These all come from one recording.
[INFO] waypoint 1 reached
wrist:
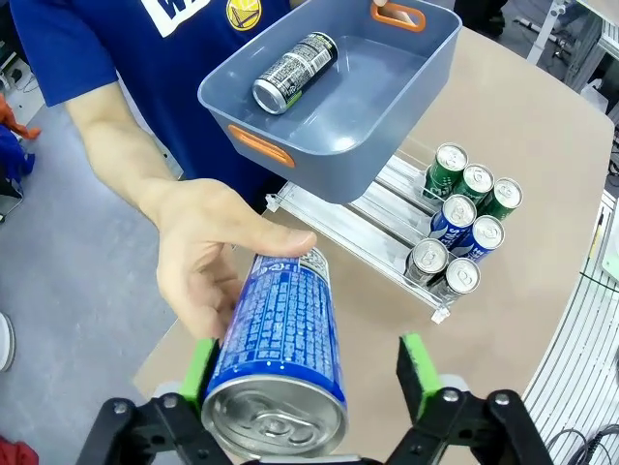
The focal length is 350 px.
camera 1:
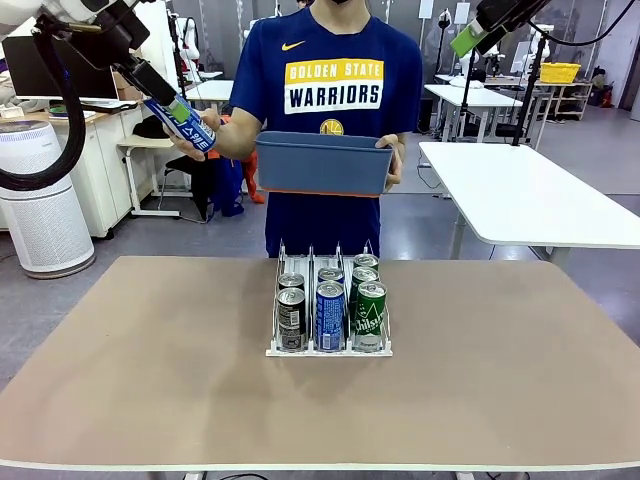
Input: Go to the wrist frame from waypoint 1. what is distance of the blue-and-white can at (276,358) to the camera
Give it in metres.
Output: 0.108 m
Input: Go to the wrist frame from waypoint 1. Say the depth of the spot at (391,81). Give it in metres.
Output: 0.409 m
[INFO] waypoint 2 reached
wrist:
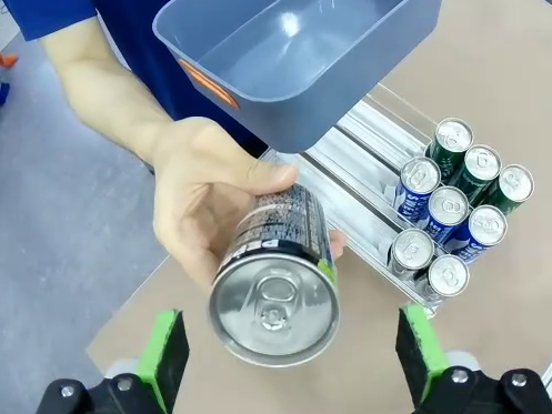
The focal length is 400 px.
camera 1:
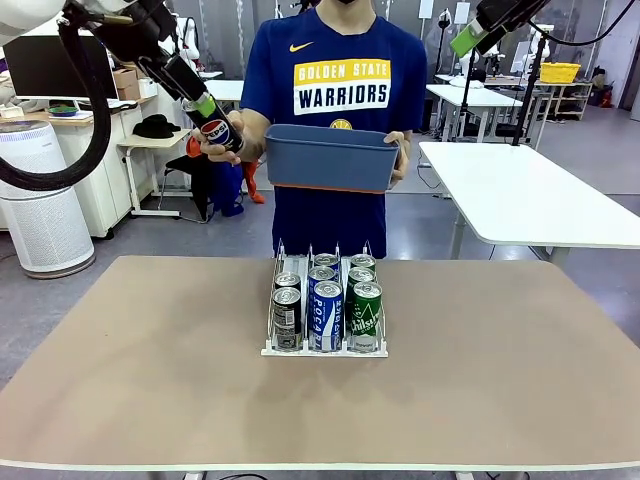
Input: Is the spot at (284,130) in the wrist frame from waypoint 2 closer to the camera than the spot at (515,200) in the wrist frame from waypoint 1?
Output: yes
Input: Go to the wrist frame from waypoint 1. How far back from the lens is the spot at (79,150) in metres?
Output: 1.927 m
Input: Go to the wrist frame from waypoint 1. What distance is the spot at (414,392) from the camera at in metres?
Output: 0.113 m
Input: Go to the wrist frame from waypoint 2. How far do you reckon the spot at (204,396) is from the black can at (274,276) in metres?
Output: 0.508 m
